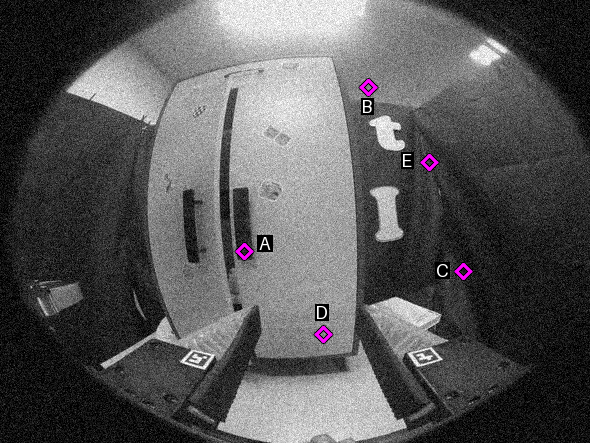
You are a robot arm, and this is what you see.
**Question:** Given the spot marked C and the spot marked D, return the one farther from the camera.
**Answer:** the spot marked C

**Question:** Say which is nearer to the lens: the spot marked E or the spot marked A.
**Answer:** the spot marked A

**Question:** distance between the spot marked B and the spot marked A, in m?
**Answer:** ~1.455 metres

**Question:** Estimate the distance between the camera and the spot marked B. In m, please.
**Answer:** ~1.009 metres

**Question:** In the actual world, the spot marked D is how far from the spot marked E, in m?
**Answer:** ~1.078 metres

